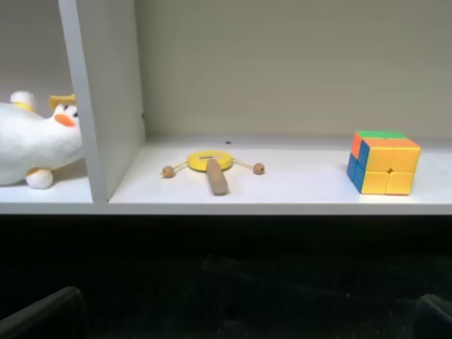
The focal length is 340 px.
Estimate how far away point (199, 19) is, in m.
0.426
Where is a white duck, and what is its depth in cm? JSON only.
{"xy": [17, 145], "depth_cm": 30.8}
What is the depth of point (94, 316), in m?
0.305
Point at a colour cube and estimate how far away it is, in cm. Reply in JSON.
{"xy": [384, 155], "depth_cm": 31.9}
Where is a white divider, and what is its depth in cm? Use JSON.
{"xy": [98, 21], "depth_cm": 28.8}
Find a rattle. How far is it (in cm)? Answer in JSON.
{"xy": [207, 161], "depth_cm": 38.2}
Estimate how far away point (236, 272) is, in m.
0.359
